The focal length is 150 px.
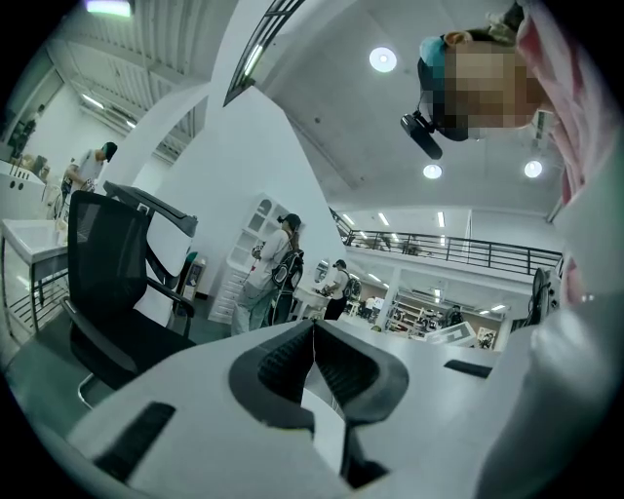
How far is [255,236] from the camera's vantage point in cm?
206.3

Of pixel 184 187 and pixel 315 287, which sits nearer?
pixel 184 187

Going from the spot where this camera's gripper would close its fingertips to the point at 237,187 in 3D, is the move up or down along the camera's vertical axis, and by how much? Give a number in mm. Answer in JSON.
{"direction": "up", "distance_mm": 954}

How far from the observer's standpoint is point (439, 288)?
444.3 centimetres

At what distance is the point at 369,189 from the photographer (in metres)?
6.212

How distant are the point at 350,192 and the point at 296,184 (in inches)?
206.99

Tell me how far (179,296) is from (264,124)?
109.21 inches

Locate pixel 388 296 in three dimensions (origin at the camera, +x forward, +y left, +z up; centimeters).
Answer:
(407.8, -237.1, -150.6)

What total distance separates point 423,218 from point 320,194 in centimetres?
561.6

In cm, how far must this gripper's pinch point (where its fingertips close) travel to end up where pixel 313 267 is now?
301.8

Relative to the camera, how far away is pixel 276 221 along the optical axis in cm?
227.6

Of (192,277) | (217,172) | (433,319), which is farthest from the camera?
(433,319)

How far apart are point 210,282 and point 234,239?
2.525 feet

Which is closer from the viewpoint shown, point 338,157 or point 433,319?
point 433,319

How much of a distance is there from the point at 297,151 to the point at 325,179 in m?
4.882

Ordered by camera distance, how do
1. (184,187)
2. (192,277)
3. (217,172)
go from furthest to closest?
(217,172) → (184,187) → (192,277)

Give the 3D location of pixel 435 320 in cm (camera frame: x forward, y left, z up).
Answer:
(298.7, -331.3, -193.7)

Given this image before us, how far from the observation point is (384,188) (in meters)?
5.675

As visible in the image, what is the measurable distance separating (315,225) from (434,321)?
4.014m

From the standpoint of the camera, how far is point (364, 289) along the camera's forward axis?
6.750 m

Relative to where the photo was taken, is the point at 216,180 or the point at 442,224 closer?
the point at 216,180

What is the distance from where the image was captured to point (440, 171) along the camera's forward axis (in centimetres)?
293.2

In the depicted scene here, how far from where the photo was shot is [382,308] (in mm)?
4047

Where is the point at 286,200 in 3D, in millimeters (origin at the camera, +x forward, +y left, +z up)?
(2487, 441, 838)

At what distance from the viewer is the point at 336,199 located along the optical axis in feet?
25.223

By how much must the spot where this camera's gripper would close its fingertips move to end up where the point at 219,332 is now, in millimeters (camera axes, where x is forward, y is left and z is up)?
(1258, 1043, -912)

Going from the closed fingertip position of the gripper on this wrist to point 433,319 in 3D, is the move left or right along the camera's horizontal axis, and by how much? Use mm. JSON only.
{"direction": "right", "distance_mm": 3276}
